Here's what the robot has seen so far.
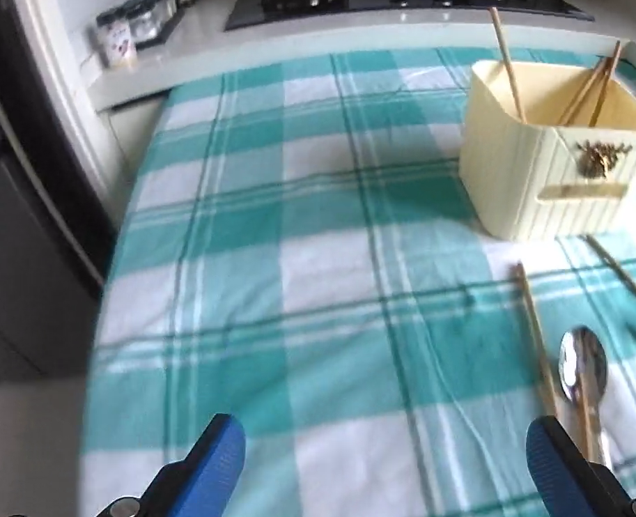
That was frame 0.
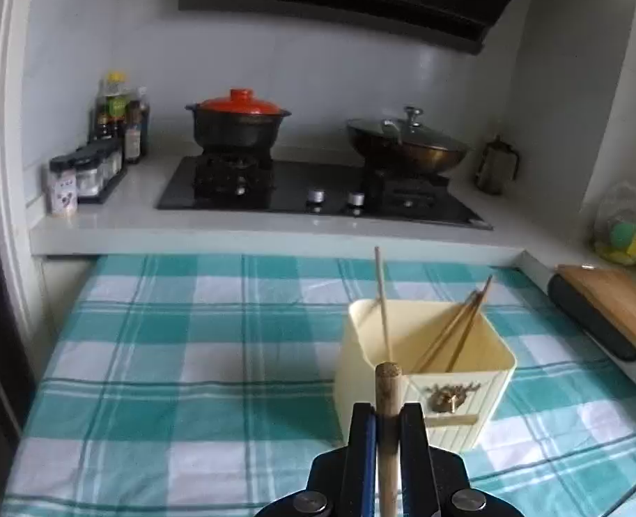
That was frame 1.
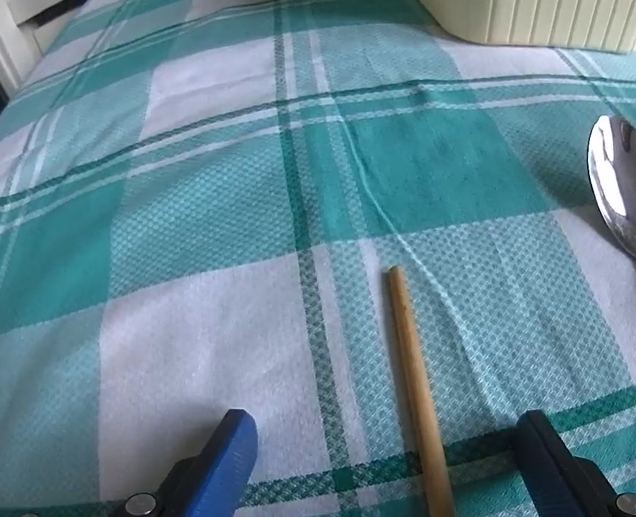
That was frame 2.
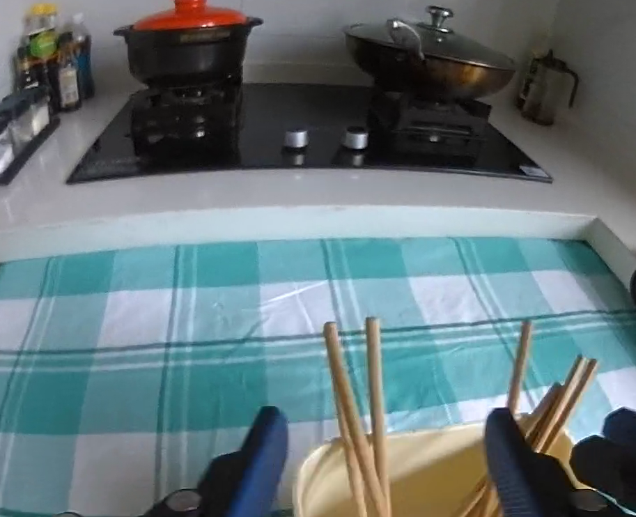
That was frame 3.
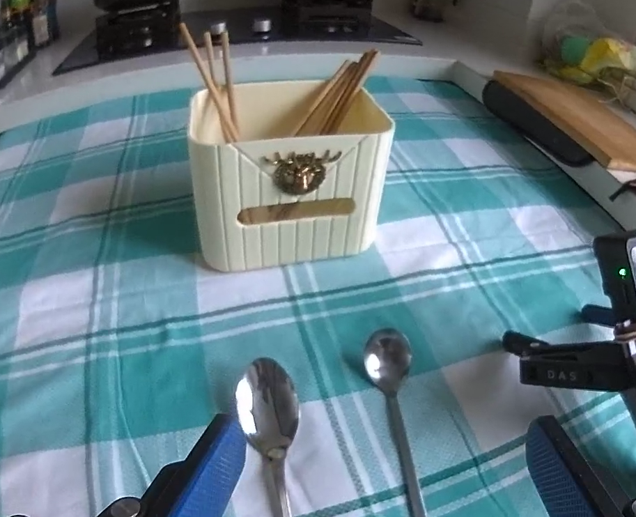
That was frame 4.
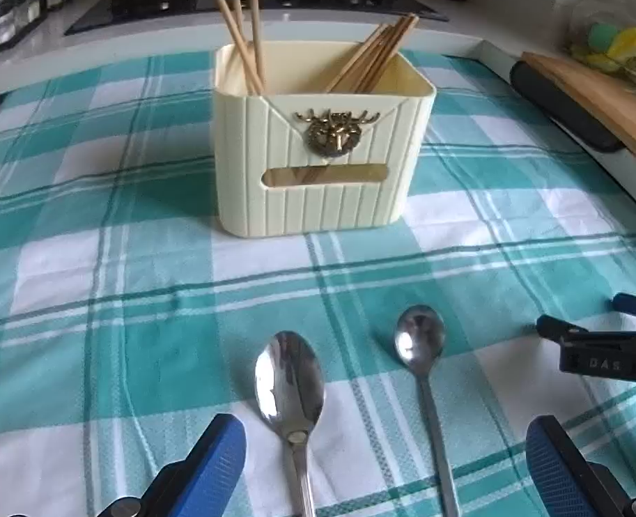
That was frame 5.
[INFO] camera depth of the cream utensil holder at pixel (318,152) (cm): 30.3
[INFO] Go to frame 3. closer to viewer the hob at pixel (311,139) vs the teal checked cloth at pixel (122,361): teal checked cloth
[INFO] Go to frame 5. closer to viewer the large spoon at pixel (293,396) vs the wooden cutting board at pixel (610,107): large spoon
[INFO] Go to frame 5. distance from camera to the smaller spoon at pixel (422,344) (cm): 27.6
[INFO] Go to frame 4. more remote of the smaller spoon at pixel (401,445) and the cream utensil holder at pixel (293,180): cream utensil holder
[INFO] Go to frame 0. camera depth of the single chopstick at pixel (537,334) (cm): 29.8
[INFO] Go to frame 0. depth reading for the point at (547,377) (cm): 27.2
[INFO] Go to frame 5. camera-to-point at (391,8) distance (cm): 78.8
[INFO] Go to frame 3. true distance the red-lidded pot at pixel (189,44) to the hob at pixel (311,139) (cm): 24.8
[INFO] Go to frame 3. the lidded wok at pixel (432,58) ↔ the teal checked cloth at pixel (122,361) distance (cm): 57.0
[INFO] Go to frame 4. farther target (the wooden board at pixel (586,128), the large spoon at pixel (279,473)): wooden board
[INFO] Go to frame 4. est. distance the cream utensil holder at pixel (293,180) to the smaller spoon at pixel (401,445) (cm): 20.6
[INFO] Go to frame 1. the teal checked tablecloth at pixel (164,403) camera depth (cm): 45.5
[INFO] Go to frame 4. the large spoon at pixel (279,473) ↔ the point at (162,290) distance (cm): 19.0
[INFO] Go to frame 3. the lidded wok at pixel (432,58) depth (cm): 58.3
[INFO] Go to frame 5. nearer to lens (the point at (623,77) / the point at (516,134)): point at (516,134)
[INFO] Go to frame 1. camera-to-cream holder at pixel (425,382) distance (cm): 36.6
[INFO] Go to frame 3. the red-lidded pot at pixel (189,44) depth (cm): 58.0
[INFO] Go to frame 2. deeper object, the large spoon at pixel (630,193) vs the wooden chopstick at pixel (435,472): large spoon
